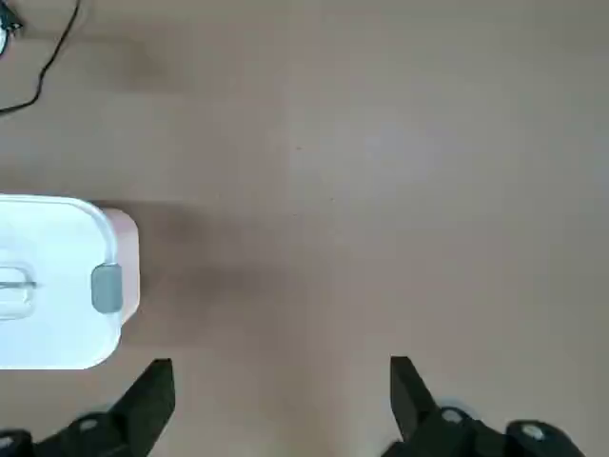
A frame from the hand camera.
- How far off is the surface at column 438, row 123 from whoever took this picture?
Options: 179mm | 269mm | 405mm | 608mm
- 608mm
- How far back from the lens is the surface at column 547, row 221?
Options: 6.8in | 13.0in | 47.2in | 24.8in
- 24.8in
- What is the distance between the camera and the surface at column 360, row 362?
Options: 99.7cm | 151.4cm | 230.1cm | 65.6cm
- 65.6cm
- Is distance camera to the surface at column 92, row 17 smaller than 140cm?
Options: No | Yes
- Yes
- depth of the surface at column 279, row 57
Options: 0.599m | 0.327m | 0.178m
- 0.599m
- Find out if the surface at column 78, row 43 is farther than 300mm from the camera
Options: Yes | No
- Yes
